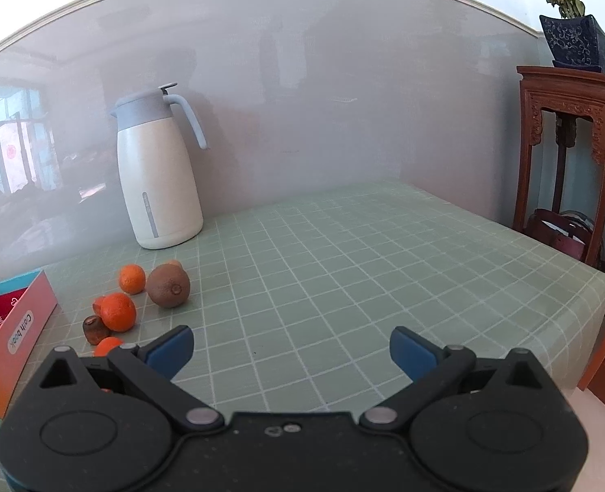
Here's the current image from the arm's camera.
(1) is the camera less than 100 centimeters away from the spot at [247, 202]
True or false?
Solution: True
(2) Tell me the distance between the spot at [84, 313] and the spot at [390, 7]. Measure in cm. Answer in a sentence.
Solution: As the crow flies, the spot at [84, 313] to the spot at [390, 7] is 83.9 centimeters.
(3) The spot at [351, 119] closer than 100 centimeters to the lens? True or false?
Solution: True
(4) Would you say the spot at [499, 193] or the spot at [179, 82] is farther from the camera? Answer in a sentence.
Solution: Of the spot at [499, 193] and the spot at [179, 82], the more remote from the camera is the spot at [499, 193].
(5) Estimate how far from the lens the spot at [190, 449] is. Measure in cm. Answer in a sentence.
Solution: In camera coordinates, the spot at [190, 449] has a depth of 4.3 centimeters.
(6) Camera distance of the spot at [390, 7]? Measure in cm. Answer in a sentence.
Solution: The depth of the spot at [390, 7] is 52.5 centimeters.
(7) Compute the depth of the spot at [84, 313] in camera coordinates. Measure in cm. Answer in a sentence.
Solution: The depth of the spot at [84, 313] is 30.7 centimeters.
